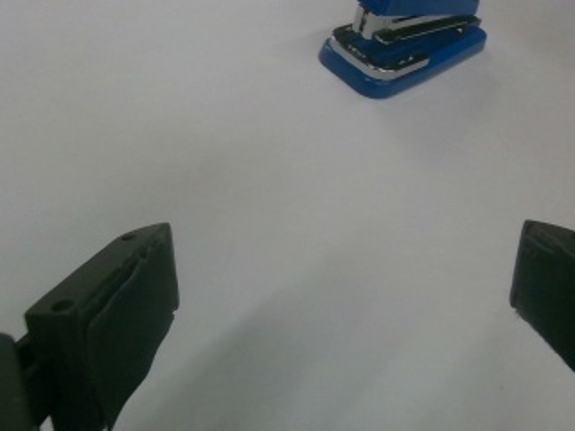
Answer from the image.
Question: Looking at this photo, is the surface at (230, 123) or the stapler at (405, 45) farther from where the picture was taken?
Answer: The stapler at (405, 45)

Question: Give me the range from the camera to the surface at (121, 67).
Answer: 21.9 centimeters

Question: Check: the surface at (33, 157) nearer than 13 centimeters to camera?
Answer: No

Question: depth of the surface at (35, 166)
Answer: 17.1 centimeters

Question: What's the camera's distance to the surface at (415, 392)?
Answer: 13.5 centimeters

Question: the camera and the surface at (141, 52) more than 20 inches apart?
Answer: No

